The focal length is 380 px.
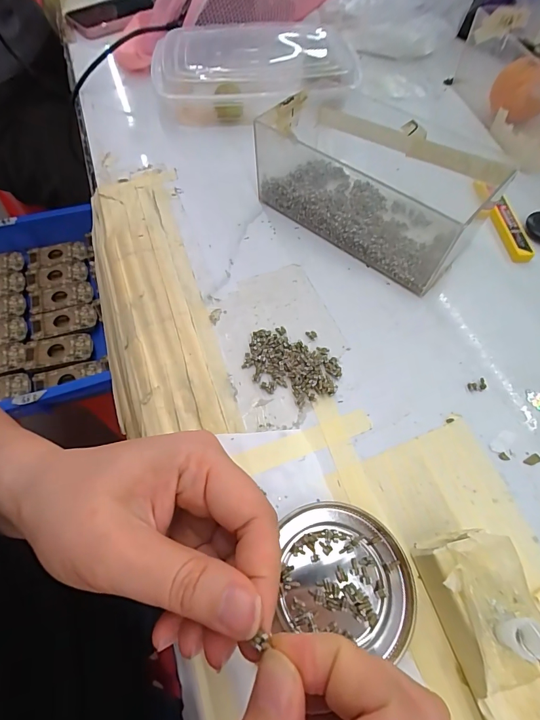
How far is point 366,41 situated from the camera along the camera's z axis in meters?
0.497

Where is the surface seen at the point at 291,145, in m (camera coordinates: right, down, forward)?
(0.019, -0.191, 0.337)

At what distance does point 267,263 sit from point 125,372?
14.1 centimetres

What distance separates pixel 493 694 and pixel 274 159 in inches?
14.59

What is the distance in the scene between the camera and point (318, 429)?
24.3cm

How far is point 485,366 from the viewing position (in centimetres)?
26.6

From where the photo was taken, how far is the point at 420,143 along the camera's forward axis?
299mm

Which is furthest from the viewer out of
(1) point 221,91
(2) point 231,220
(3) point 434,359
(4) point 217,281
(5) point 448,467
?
(1) point 221,91

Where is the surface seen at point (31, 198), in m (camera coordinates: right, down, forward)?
(-0.482, -0.327, 0.765)

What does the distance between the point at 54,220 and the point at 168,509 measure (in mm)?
696

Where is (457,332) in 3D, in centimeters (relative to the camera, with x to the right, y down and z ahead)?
(13.9, -2.0, 28.1)

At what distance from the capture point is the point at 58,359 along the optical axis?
0.577 metres

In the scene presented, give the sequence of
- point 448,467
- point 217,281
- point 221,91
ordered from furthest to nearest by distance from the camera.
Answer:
1. point 221,91
2. point 217,281
3. point 448,467

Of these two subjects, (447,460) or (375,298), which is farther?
(375,298)

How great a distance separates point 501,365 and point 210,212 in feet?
0.895

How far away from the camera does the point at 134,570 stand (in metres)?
0.130

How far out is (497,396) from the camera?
0.835 ft

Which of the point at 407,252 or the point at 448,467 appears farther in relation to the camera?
the point at 407,252

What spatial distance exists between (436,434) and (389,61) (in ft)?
1.587

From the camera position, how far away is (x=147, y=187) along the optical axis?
1.186 ft

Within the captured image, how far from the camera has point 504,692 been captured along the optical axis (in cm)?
15.4

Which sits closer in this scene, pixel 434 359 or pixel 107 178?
pixel 434 359

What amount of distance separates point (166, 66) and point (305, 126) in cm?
17.0
